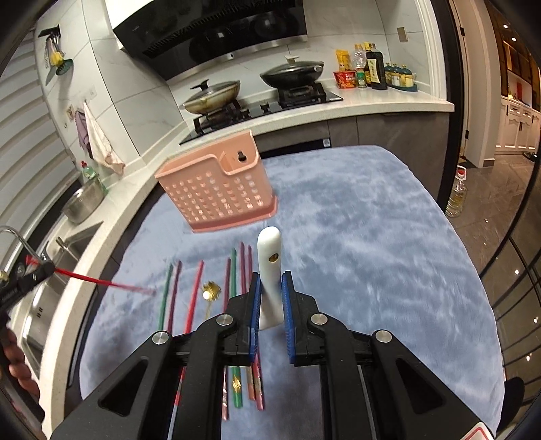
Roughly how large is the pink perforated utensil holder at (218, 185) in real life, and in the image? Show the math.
Real size ≈ 15.9 cm
Edges: (200, 147), (231, 227)
Size in the image = sqrt((231 - 200)^2 + (227 - 147)^2) = 86 px
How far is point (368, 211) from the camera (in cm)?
30.5
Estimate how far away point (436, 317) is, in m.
0.163
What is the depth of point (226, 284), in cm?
29.1
